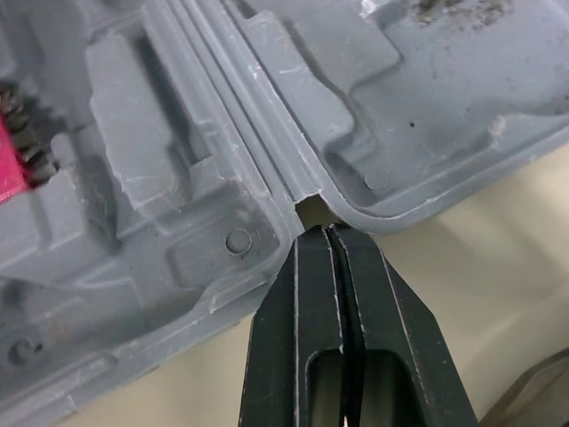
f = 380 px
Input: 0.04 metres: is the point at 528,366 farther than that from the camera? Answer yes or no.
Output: Yes
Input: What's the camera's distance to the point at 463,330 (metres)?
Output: 0.10 metres
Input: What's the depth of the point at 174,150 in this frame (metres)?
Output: 0.11 metres
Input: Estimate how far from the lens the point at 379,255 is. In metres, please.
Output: 0.08 metres
